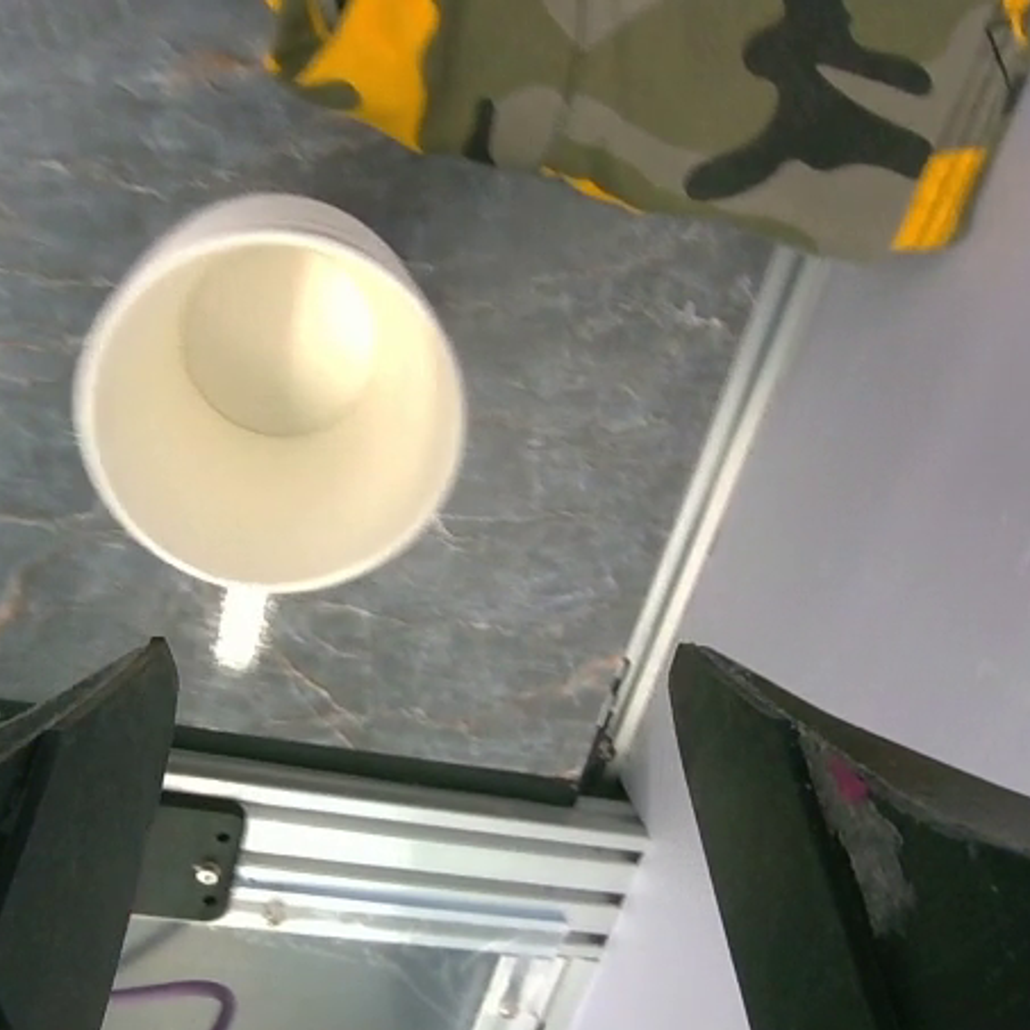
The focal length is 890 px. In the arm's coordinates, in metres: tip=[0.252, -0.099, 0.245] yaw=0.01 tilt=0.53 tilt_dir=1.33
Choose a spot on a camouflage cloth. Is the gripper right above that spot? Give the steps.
Camouflage cloth: pixel (837, 126)
Going straight down, the gripper lands at: (370, 495)
Offset right in the image ~ 0.176 m
Offset up in the image ~ 0.101 m
Image right, in the arm's axes = (cos(yaw), sin(yaw)) = (cos(0.01), sin(0.01)) = (1.000, 0.010)
Image up, in the arm's axes = (-sin(yaw), cos(yaw)) = (-0.010, 1.000)
Move = offset right * image right + offset up * image up = 0.176 * (1.000, 0.010) + 0.101 * (-0.010, 1.000) = (0.175, 0.103) m
New position = tip + move = (0.252, -0.099) + (0.175, 0.103) = (0.427, 0.004) m
Length of the move = sqrt(0.175**2 + 0.103**2) = 0.203 m
Lined up (within 0.02 m)? 0.203 >= 0.02, so no
